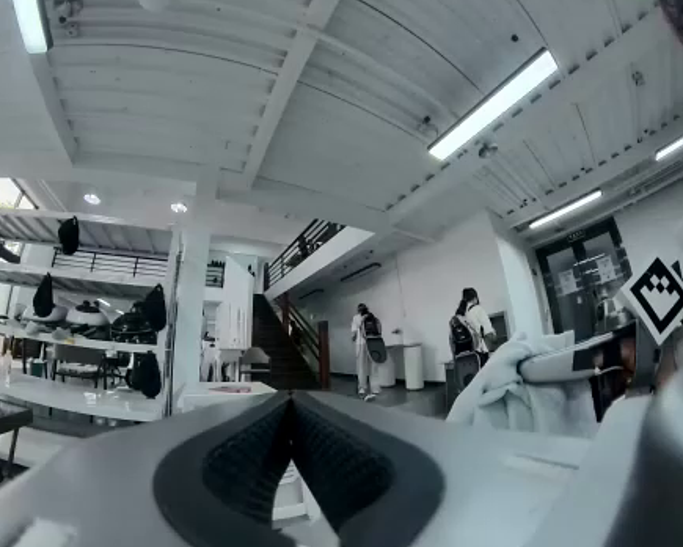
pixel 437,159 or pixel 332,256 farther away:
pixel 332,256
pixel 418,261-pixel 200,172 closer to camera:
pixel 200,172
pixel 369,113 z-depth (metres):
1.92
